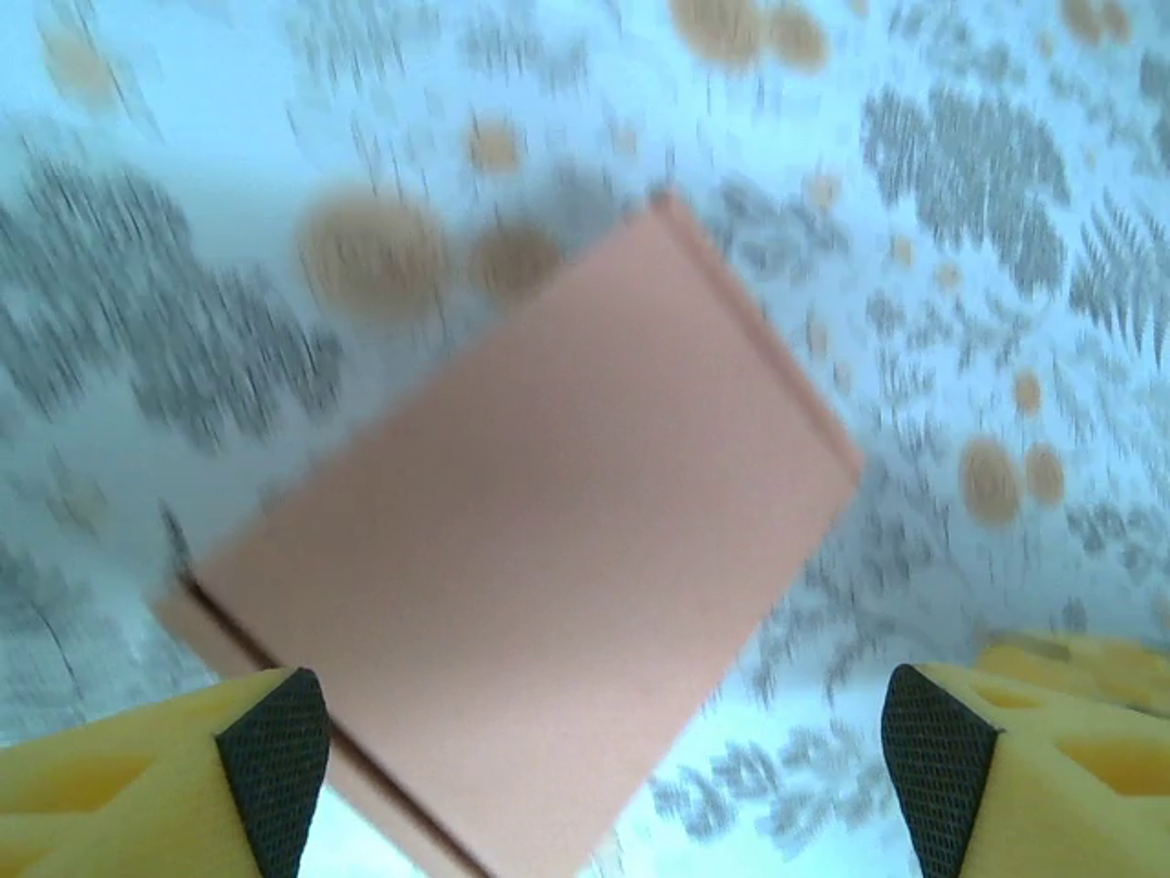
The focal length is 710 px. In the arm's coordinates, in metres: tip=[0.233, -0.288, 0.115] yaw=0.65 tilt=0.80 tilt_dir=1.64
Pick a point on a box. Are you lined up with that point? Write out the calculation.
Box: pixel (531, 567)
Spot straight below the gripper: (457, 658)
Offset right in the image ≈ 0.015 m
Offset up in the image ≈ 0.019 m
Image right, in the arm's axes = (cos(yaw), sin(yaw)) = (cos(0.65), sin(0.65)) = (0.796, 0.605)
Image up, in the arm's axes = (-sin(yaw), cos(yaw)) = (-0.605, 0.796)
Move = offset right · image right + offset up · image up = 0.015 · (0.796, 0.605) + 0.019 · (-0.605, 0.796) = (0.000, 0.024) m
New position = tip + move = (0.233, -0.288) + (0.000, 0.024) = (0.233, -0.264) m
Length of the move = √(0.000² + 0.024²) = 0.024 m
Lined up (within 0.02 m)? 0.024 ≥ 0.02, so no
